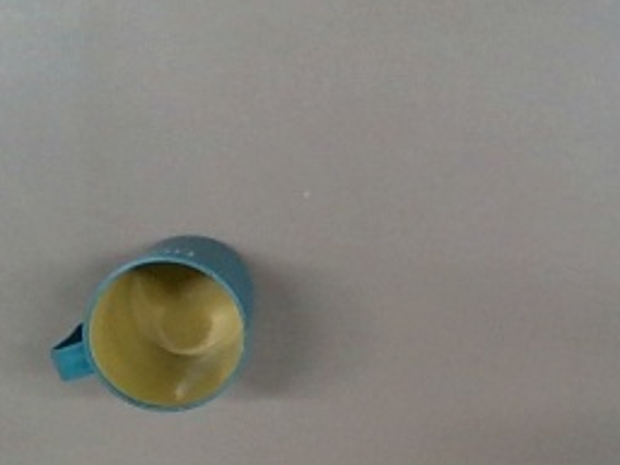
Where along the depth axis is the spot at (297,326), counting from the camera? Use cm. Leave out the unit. 56.4
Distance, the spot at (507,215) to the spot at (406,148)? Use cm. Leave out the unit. 7.2
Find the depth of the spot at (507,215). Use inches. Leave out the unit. 21.7
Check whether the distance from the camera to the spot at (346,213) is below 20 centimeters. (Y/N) N.
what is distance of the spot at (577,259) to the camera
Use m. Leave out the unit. 0.554
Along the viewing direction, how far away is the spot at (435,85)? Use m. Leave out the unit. 0.541
